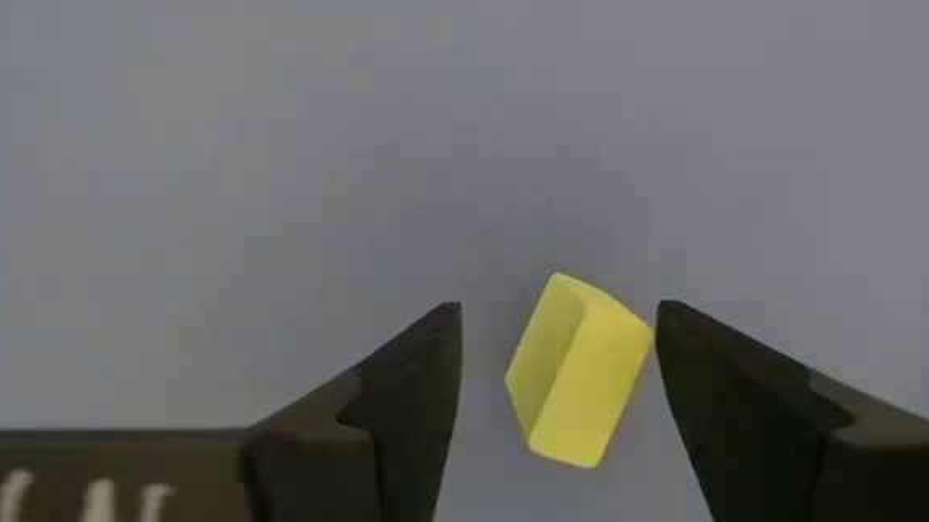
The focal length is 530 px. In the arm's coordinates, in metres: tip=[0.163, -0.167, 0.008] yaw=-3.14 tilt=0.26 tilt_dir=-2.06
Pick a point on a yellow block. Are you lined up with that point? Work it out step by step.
Yellow block: pixel (576, 366)
Going straight down, the gripper lands at: (557, 321)
Gap right in the picture ≈ 0.000 m
Gap up in the picture ≈ -0.004 m
Picture right, in the arm's axes = (cos(yaw), sin(yaw)) = (cos(-3.14), sin(-3.14)) = (-1.000, -0.002)
Picture up, in the arm's axes = (-sin(yaw), cos(yaw)) = (0.002, -1.000)
Move = gap right * picture right + gap up * picture up = 0.000 * (-1.000, -0.002) + (-0.004) * (0.002, -1.000) = (0.000, 0.004) m
New position = tip + move = (0.163, -0.167) + (0.000, 0.004) = (0.163, -0.163) m
Distance to move = sqrt(0.000^2 + 0.004^2) = 0.004 m
Lined up (within 0.02 m)? 0.004 < 0.02, so yes
